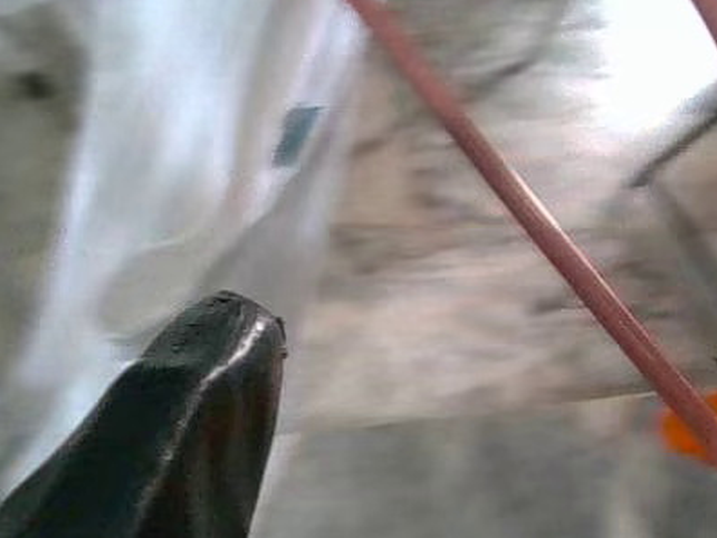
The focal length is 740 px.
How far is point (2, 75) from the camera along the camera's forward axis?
39.70 inches

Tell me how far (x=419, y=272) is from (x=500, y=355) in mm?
163

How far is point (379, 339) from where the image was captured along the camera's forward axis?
3.150ft

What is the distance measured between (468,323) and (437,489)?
9.48 inches

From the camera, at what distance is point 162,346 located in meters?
0.081

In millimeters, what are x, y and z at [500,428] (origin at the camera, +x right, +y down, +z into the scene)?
(189, 211, 949)

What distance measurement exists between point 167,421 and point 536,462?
93.8 cm

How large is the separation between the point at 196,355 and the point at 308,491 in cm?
81.5

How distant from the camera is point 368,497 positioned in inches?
34.08

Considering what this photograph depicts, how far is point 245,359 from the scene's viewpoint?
85mm

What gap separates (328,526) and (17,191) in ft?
1.813

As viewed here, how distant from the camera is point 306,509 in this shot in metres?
0.845

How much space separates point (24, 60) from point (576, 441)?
89.2 cm

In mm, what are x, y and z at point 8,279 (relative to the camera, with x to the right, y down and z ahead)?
(-405, 14, 909)

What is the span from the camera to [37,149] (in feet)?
3.208

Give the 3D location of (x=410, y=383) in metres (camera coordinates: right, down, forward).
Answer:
(0.068, 0.148, 0.943)

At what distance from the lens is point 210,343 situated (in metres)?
0.082

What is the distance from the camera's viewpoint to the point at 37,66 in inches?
40.56
